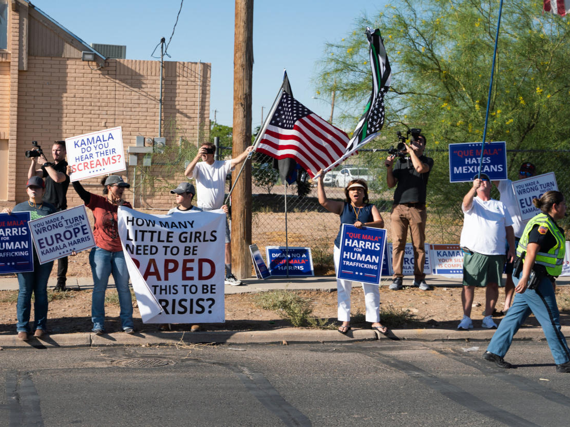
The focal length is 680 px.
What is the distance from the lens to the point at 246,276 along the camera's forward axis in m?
10.9

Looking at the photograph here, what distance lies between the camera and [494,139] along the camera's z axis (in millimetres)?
12990

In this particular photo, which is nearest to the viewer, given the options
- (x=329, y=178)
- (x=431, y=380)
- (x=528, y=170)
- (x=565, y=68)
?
(x=431, y=380)

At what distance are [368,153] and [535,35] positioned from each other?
391 cm

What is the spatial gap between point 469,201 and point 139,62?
1664cm

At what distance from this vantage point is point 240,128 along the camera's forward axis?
1061 centimetres

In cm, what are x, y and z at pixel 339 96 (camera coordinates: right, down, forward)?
(117, -251, 1463)

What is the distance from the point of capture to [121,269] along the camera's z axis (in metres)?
7.65

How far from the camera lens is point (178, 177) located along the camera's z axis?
73.3 ft

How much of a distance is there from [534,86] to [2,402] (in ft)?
36.4

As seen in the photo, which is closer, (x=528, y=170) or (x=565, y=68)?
(x=528, y=170)

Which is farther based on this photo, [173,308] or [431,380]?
[173,308]

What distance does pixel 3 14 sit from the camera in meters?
21.7

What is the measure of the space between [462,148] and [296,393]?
569 cm

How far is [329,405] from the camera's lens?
18.2ft

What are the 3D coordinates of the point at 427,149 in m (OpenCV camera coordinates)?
(2.45, -1.10, 11.83)

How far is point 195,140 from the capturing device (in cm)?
2250

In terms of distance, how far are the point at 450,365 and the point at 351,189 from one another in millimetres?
2237

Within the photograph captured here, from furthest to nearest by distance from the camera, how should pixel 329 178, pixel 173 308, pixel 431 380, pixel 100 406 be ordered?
pixel 329 178 > pixel 173 308 > pixel 431 380 > pixel 100 406

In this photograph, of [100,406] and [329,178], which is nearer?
[100,406]

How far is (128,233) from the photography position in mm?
7632

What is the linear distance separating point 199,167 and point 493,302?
4.31 m

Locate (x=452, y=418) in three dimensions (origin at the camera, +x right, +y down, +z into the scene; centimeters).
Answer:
(128, 157, 527)
